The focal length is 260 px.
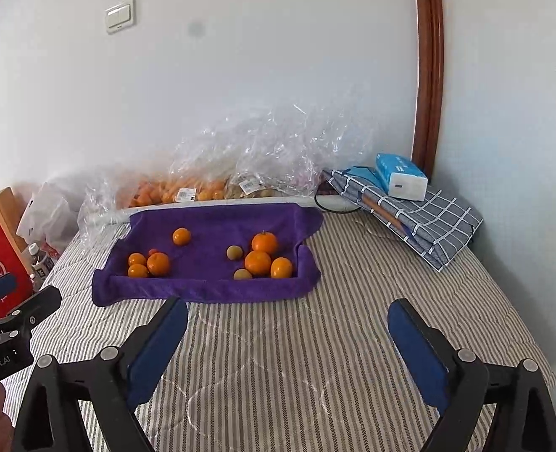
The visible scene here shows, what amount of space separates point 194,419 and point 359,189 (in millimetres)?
464

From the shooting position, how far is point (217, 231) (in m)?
0.494

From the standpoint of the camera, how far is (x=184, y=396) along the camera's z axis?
0.781 feet

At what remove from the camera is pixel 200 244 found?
1.520ft

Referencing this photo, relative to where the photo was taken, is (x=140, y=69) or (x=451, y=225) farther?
(x=140, y=69)

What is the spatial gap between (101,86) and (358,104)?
69.8 centimetres

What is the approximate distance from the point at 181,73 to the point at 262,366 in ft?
2.078

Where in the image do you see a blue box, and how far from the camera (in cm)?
[401, 182], 48.7 cm

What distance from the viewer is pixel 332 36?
0.501 metres

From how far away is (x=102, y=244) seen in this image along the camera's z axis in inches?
19.22

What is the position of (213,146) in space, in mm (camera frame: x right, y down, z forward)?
(-159, -194, 605)

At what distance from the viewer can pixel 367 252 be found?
0.432 metres

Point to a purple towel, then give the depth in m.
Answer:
[207,285], 0.346 m

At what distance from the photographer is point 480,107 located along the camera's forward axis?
1.323ft

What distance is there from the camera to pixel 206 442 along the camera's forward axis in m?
0.193

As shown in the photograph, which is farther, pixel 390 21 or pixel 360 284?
pixel 390 21

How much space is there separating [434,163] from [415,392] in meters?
0.635

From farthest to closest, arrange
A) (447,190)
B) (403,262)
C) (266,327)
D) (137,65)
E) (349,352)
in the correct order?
(447,190) → (137,65) → (403,262) → (266,327) → (349,352)

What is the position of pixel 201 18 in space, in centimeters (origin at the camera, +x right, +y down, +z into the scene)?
(-18.8, -49.6, 45.2)
